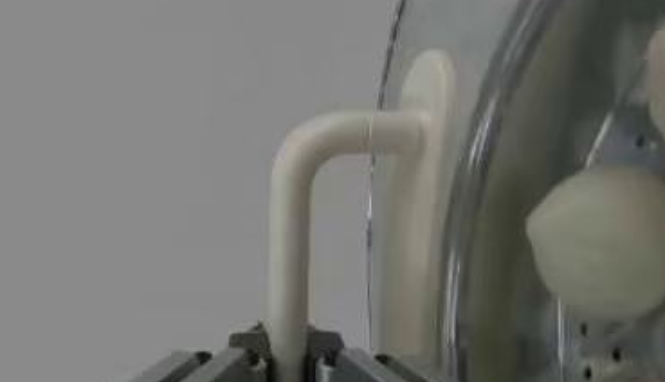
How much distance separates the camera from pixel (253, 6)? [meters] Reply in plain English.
Close to 0.531 m.
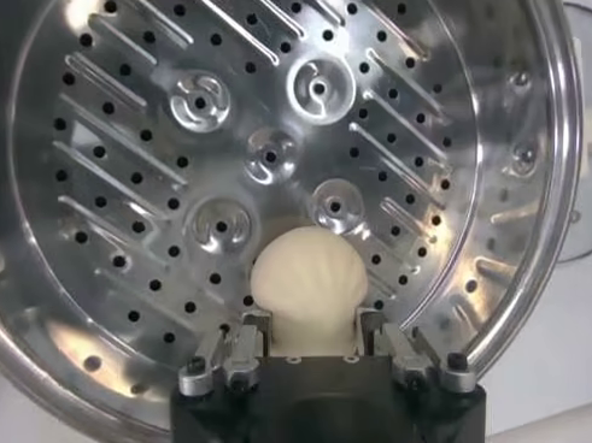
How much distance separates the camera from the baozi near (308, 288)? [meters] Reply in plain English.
Close to 0.228 m.
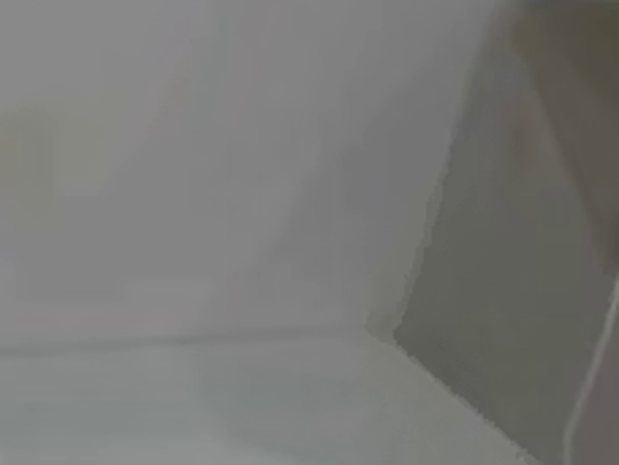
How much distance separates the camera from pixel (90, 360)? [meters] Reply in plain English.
Close to 0.594 m.
